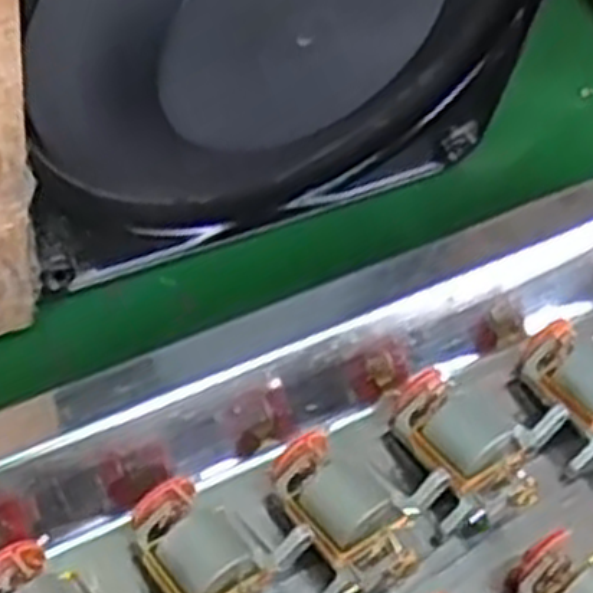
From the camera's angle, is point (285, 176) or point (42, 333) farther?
point (285, 176)

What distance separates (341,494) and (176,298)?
0.211 ft

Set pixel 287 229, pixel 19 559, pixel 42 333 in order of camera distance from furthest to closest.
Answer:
pixel 287 229 > pixel 42 333 > pixel 19 559

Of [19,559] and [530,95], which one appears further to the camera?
[530,95]

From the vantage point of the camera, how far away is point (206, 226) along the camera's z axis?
263 mm

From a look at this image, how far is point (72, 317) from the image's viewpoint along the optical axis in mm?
242

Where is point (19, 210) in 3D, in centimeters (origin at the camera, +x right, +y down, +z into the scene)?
(-5.1, -1.6, 20.5)

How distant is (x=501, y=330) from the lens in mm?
265

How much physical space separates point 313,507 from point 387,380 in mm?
45

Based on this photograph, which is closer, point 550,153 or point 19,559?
point 19,559

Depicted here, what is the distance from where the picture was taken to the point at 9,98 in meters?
0.180

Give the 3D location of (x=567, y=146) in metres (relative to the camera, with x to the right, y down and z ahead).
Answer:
(0.072, -0.040, 0.301)

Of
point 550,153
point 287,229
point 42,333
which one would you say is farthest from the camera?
point 550,153

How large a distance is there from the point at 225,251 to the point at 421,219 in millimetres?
53

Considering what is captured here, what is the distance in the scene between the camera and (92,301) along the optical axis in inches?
9.62

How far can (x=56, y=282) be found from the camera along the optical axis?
0.788 feet

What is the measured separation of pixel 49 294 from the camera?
0.241 metres

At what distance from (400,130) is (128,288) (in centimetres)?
7.8

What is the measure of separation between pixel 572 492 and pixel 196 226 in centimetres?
10.3

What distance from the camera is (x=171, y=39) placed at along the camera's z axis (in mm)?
202

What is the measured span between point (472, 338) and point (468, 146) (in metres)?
0.051

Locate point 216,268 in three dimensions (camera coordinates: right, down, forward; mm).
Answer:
(-19, -7, 259)

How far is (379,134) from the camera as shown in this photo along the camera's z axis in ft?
0.897
